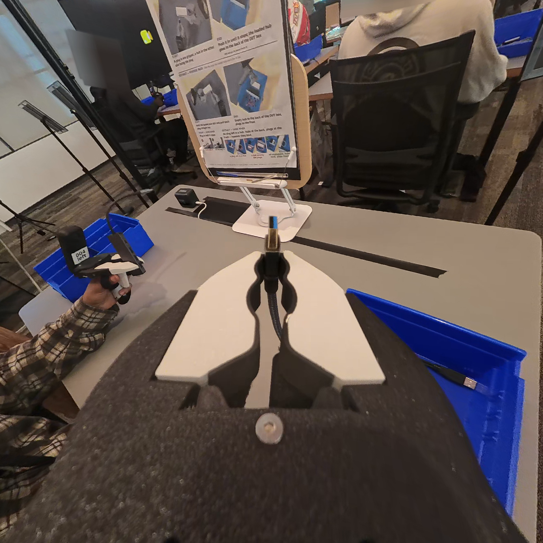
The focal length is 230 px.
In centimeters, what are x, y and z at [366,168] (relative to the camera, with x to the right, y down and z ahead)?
(50.3, -54.3, 120.4)

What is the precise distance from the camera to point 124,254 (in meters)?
0.490

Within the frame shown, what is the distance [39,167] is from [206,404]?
5755 millimetres

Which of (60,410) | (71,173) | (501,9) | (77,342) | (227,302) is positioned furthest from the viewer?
(71,173)

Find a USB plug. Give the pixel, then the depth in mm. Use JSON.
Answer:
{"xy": [272, 238], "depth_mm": 126}

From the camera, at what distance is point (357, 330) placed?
7.8 cm

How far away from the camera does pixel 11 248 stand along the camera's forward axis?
10.329ft

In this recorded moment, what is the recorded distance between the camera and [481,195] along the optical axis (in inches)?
60.31

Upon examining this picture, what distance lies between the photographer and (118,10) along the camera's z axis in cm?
312.2

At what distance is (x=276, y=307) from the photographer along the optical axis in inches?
5.93

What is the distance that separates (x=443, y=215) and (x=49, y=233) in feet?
14.749

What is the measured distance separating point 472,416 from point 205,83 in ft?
2.418

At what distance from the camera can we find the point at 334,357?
0.069 m

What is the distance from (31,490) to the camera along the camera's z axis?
34.7cm

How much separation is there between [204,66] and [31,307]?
892 mm

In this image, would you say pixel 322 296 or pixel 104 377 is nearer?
pixel 104 377

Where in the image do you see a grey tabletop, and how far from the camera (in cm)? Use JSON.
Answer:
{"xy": [382, 241], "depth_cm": 55.0}

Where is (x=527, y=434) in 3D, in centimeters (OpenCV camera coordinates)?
(32.4, 20.7, 28.9)

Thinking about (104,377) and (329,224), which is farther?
(329,224)
